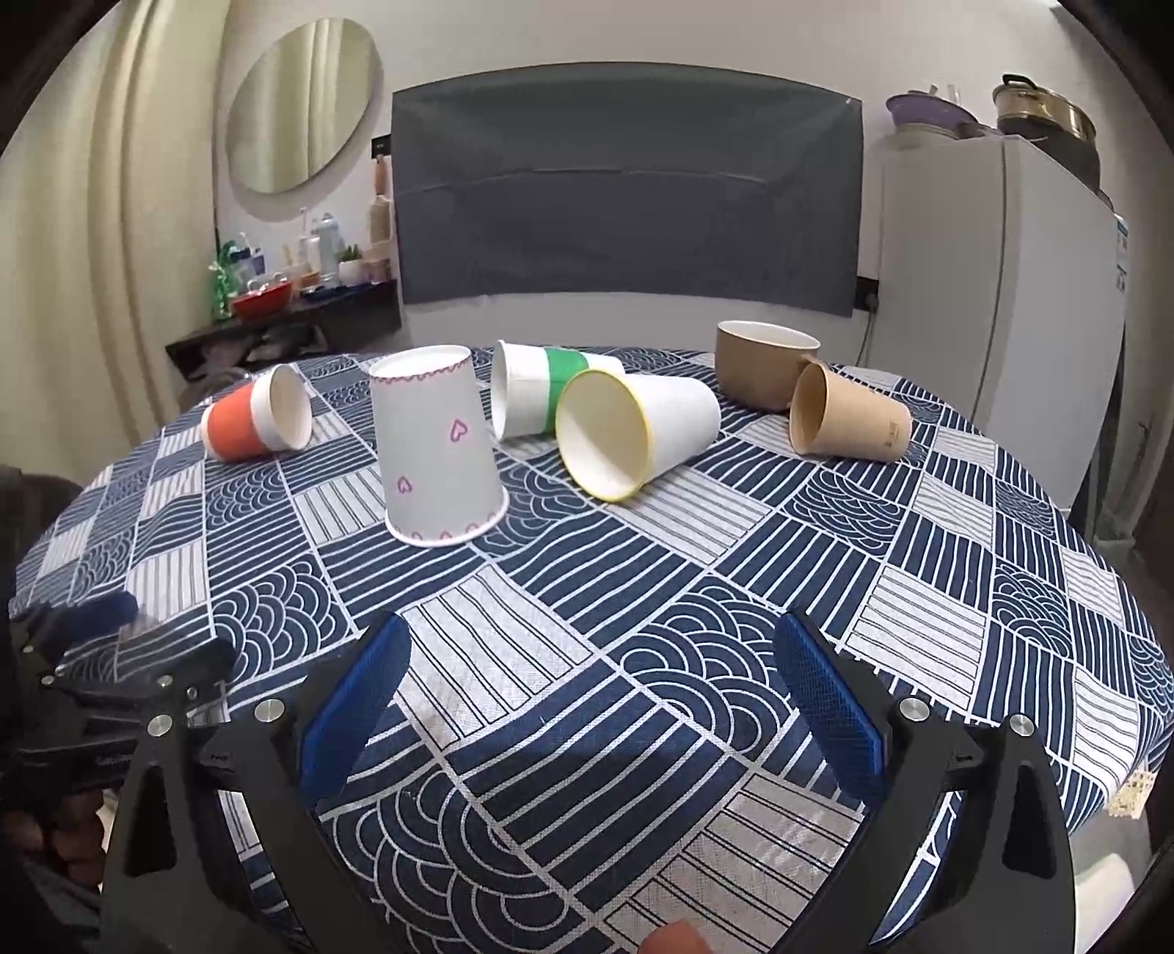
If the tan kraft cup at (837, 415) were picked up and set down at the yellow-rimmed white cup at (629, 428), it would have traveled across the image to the left.
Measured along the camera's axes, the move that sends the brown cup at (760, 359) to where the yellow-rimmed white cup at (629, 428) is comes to 12.4 centimetres left, 7.6 centimetres down and 10.1 centimetres back.
